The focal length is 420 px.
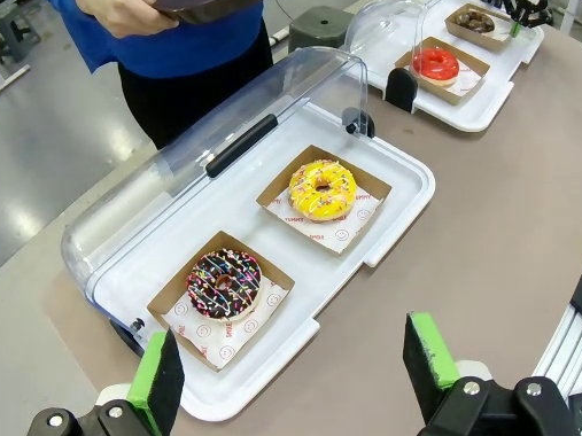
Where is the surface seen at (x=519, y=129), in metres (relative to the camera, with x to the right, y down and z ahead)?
(0.403, -0.153, 0.644)

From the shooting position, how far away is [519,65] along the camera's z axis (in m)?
0.736

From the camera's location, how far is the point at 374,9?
595mm

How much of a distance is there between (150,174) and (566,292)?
0.556 m

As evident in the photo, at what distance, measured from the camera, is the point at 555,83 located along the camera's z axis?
2.317 feet

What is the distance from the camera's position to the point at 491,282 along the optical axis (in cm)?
50.8

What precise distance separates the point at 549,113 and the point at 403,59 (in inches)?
11.81

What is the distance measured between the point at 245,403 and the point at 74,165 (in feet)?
6.256

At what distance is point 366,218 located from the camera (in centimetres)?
56.0

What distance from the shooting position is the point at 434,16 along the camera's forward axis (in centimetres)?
83.3

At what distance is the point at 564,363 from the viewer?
0.565 metres

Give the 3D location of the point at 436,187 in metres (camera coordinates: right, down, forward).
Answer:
(0.218, -0.044, 0.595)

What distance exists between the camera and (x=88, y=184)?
6.120 ft

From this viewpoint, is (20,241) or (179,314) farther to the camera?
(20,241)

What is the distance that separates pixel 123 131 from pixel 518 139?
6.331 feet

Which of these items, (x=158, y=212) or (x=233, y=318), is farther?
(x=233, y=318)

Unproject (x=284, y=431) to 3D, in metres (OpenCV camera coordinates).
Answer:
(-0.006, 0.246, 0.436)

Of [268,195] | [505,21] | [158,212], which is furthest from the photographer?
[505,21]

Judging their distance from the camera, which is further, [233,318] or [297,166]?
[297,166]

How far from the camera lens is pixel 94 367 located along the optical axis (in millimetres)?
488

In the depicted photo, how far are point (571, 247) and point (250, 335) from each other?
0.476 meters

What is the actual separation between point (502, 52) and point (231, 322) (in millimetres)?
745

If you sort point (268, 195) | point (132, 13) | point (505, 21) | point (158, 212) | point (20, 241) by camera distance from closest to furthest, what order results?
point (158, 212), point (132, 13), point (268, 195), point (505, 21), point (20, 241)
